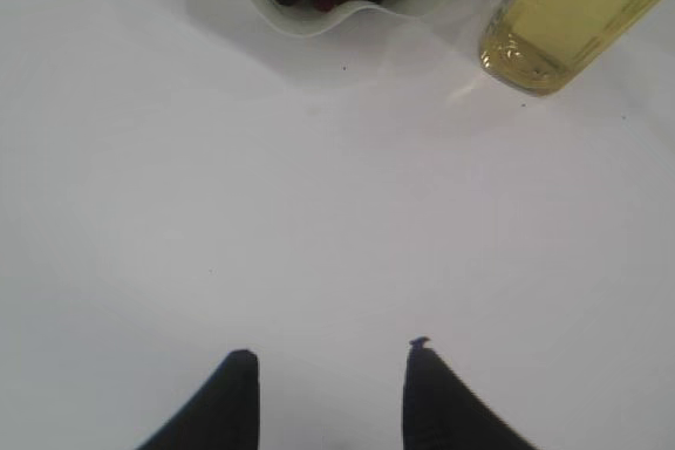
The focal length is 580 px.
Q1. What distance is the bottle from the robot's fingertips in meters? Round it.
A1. 0.27 metres

